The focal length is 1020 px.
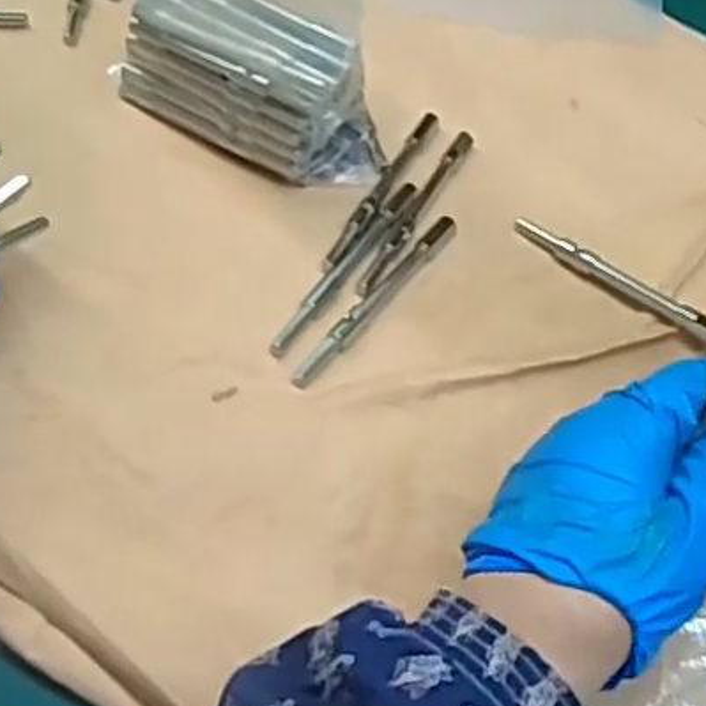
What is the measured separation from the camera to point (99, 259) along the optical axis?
0.467 m

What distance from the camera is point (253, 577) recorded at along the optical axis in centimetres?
38.5

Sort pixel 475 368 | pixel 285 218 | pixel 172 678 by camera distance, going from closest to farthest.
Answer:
pixel 172 678
pixel 475 368
pixel 285 218

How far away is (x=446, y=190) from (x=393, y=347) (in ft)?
0.317

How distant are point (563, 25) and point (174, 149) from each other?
240mm

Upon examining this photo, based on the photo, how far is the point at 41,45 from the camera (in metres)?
0.549

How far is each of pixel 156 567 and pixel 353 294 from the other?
14.6cm

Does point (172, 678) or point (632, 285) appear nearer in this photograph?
point (172, 678)

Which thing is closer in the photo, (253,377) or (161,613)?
(161,613)

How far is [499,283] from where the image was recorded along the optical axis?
46.8cm

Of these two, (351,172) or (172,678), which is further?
(351,172)

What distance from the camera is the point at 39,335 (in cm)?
44.0

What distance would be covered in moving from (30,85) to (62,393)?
193mm

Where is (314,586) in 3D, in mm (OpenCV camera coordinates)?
(-13, 82, 386)

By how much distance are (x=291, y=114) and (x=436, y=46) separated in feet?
0.458

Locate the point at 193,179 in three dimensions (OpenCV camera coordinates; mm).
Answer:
(-77, -85, 496)

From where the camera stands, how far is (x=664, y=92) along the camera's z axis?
1.779 ft

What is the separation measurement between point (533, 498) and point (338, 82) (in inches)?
8.68

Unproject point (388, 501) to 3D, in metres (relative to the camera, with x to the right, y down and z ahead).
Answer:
(0.014, 0.056, 0.406)

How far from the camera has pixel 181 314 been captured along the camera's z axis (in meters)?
0.453

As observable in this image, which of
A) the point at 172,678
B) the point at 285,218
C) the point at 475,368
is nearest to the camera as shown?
the point at 172,678

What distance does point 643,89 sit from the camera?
0.544 meters

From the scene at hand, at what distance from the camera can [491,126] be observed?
20.65 inches
